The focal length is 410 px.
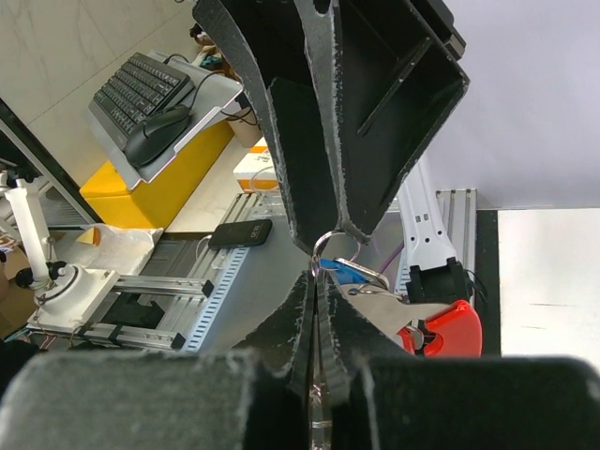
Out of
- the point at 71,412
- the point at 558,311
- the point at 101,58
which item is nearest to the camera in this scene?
the point at 71,412

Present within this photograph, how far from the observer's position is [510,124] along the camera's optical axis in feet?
2.228

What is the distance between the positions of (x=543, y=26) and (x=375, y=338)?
0.662 m

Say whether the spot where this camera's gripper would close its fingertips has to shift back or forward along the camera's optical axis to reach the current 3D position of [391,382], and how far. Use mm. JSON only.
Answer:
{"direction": "back", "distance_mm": 118}

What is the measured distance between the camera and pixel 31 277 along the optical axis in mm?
864

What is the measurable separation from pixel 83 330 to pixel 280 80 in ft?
2.784

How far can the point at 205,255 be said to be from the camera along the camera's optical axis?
0.932m

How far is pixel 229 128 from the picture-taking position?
10.081ft

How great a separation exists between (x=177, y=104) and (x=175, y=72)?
88 mm

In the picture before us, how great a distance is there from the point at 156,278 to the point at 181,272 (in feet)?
4.327

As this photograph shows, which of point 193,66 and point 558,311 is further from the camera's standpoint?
point 193,66

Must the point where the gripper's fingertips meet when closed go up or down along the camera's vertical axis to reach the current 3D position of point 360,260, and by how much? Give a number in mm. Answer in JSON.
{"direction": "down", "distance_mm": 48}

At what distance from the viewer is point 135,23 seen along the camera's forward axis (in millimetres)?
2747

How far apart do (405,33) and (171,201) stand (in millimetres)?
2544

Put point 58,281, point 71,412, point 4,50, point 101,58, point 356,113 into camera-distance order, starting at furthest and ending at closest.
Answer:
point 101,58, point 4,50, point 58,281, point 356,113, point 71,412

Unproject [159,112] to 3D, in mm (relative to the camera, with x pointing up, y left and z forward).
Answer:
(150, 185, 547)

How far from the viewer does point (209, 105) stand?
0.542 meters

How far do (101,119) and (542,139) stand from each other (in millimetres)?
761

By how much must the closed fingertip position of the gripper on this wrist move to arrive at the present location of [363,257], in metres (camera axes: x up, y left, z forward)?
(-0.043, -0.115, 0.618)

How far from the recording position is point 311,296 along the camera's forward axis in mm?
113

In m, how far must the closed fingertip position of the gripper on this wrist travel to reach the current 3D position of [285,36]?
0.104

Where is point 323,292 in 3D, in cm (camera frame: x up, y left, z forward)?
(-1.9, -0.7, 11.4)

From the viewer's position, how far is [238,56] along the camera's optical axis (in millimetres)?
177

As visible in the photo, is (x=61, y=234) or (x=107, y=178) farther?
(x=61, y=234)

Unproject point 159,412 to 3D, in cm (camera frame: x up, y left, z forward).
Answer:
(-1.4, 1.1, 3.1)

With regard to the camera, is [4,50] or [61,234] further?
[61,234]

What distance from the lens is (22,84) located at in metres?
2.187
